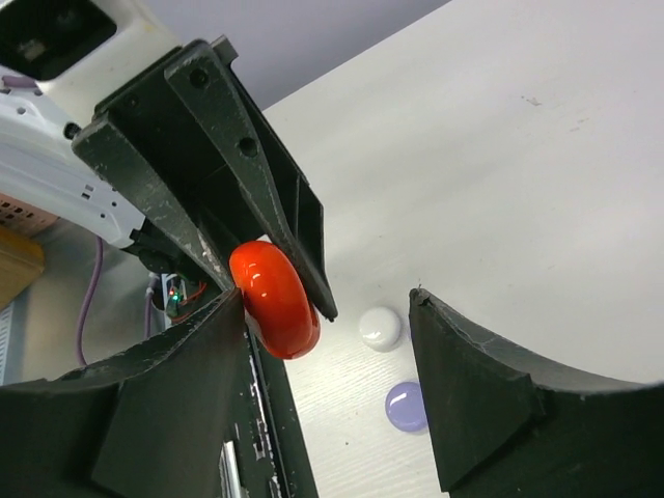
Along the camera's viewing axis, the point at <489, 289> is 44.7cm out.
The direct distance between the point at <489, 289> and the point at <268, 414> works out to 29.6cm.
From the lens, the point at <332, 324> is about 50.1cm away.
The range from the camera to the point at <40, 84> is 16.4cm.
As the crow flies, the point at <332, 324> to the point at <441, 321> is 40.0cm.
